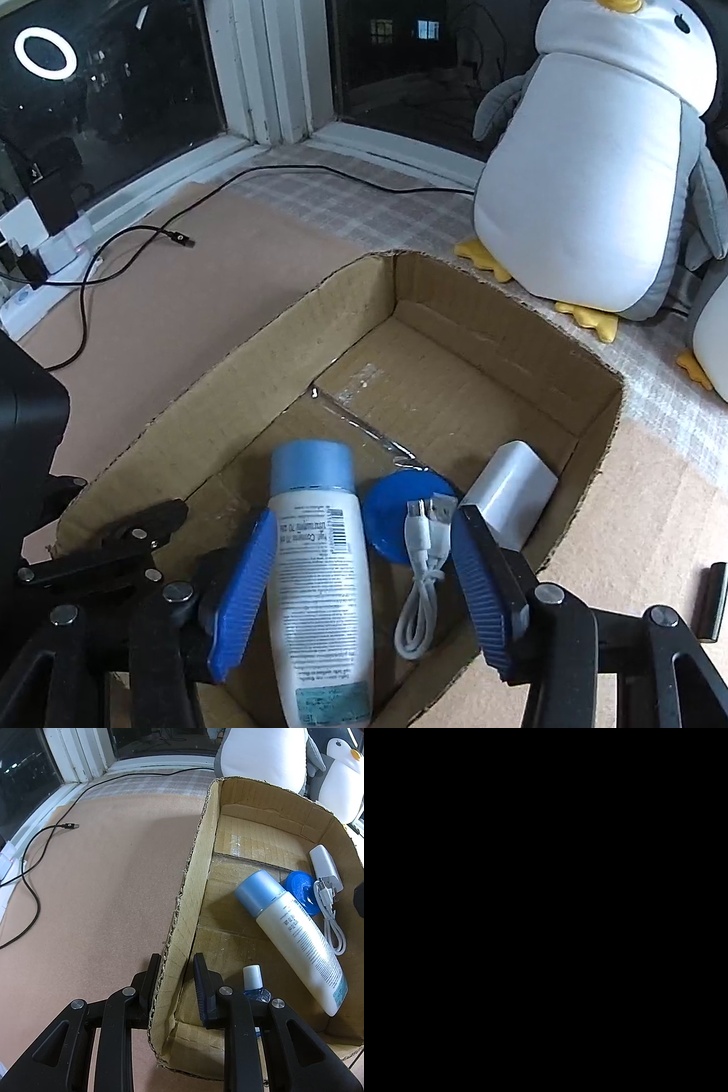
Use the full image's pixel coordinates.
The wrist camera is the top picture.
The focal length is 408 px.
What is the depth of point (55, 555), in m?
0.140
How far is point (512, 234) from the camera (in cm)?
27.1
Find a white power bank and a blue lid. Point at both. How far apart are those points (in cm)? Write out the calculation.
White power bank: pixel (512, 493), depth ≈ 18.2 cm
Blue lid: pixel (401, 518), depth ≈ 19.5 cm
Gap across the image ≈ 5.5 cm
Depth gap = 19.5 − 18.2 = 1.3 cm
Straight-line distance = √(gap across the image² + depth gap²) = √(5.5² + 1.3²) = 5.7 cm
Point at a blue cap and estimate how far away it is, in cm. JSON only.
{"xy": [311, 467], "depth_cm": 19.7}
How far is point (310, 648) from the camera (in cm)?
14.9
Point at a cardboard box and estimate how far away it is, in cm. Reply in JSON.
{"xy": [242, 374], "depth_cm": 20.7}
